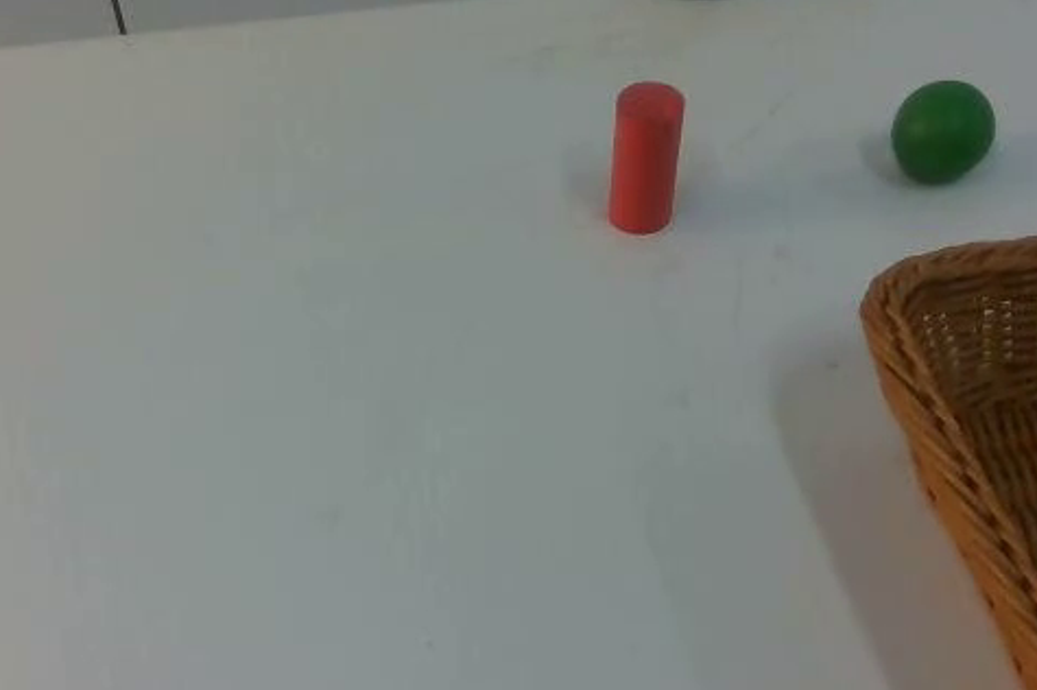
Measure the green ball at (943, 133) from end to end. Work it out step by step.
Real size: about 4.5 cm
Edge pixels: (943, 81), (943, 182)
Apparent size = 182 - 81 = 101 px
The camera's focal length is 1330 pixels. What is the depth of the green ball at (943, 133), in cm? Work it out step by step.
Depth = focal length * real size / apparent size = 1330 * 4.5 / 101 = 59.3 cm
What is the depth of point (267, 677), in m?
0.474
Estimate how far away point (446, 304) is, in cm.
59.9
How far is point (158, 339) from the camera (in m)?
0.593
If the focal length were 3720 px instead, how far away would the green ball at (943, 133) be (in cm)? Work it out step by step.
Depth = focal length * real size / apparent size = 3720 * 4.5 / 101 = 165.7 cm
